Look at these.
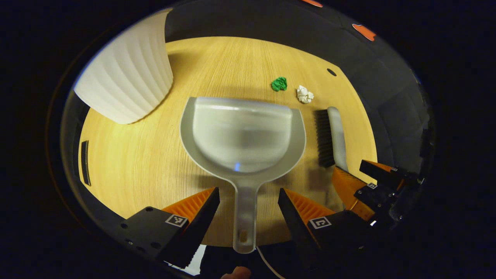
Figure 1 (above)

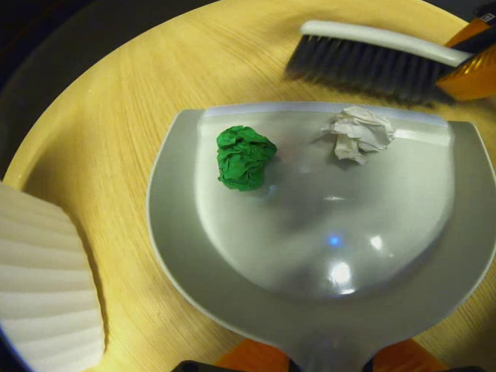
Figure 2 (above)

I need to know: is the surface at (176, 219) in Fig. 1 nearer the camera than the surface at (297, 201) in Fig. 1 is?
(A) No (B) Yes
(B) Yes
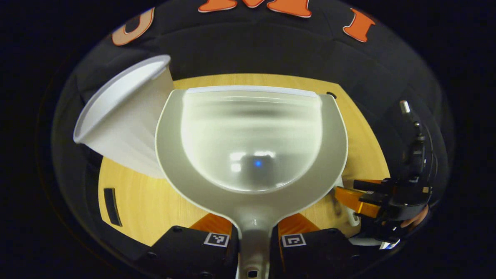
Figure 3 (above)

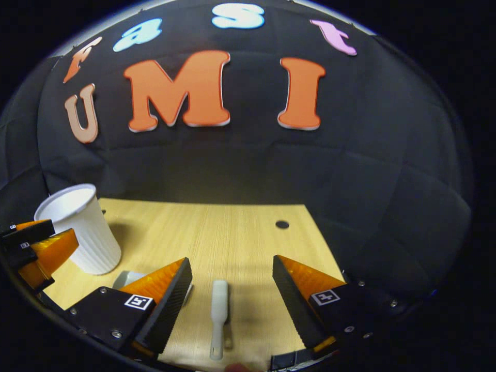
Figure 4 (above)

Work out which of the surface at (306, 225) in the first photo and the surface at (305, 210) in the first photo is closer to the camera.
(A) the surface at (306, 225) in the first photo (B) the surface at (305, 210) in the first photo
(A) the surface at (306, 225) in the first photo
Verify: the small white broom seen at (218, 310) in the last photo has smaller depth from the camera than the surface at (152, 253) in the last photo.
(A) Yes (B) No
(A) Yes
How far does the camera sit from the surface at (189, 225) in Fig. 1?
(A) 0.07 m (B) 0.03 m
(A) 0.07 m
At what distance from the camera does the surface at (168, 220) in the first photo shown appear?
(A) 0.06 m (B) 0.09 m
(A) 0.06 m
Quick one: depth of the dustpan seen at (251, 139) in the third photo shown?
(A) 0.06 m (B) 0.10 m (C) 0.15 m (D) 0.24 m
(C) 0.15 m
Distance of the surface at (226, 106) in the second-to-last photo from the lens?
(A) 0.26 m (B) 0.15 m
(B) 0.15 m
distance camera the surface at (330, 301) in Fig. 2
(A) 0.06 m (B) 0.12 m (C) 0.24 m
(B) 0.12 m
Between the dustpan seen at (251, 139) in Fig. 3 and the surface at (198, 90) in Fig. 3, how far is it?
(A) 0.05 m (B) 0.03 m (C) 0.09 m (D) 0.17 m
(C) 0.09 m
